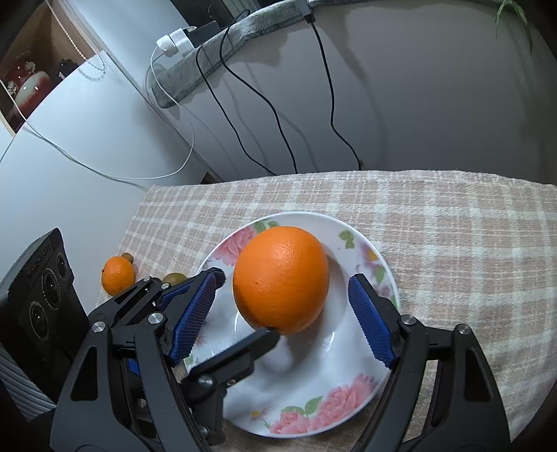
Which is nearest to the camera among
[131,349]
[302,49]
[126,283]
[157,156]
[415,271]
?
[131,349]

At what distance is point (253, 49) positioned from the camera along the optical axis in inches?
10.66

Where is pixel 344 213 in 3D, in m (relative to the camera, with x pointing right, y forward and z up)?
(0.061, 0.198, 0.006)

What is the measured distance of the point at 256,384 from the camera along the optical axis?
0.435 ft

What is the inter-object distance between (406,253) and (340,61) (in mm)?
289

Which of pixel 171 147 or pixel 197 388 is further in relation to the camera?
pixel 171 147

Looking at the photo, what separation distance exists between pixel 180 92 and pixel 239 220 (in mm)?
355

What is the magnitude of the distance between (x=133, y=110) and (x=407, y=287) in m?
0.63

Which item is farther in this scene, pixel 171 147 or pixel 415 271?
pixel 171 147

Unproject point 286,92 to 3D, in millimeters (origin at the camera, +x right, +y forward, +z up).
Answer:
(11, 337, 230)

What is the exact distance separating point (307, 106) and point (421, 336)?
387 mm

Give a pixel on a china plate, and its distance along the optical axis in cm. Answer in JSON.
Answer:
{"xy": [362, 352], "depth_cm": 11.0}

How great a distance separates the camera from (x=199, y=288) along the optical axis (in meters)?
0.09

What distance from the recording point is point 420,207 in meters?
0.16

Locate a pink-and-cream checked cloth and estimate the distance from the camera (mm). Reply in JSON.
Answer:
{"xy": [434, 236], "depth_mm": 144}

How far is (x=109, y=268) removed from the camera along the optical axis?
0.26 meters

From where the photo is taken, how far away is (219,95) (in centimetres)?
38.0

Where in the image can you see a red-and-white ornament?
(30, 85)

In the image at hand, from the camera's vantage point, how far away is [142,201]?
1.439 feet

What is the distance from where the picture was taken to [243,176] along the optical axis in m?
0.62
